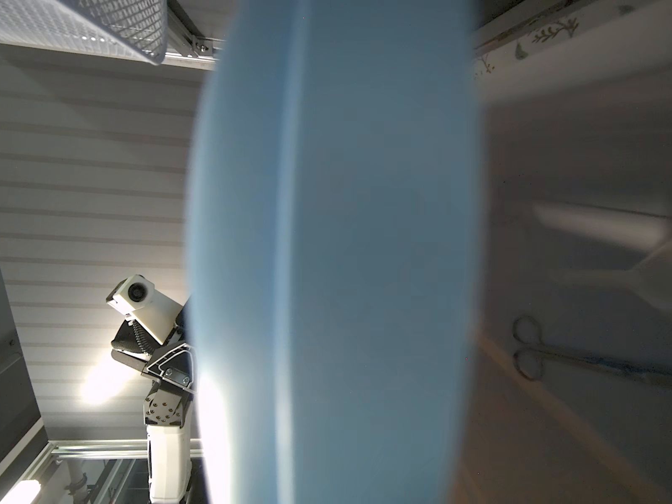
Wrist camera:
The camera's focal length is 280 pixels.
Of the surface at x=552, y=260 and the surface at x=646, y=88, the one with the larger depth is the surface at x=552, y=260.
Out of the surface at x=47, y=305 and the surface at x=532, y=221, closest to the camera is the surface at x=532, y=221.
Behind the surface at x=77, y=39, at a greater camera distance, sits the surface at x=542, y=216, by 0.133 m.
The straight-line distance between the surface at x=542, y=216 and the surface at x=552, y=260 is 0.040 m.
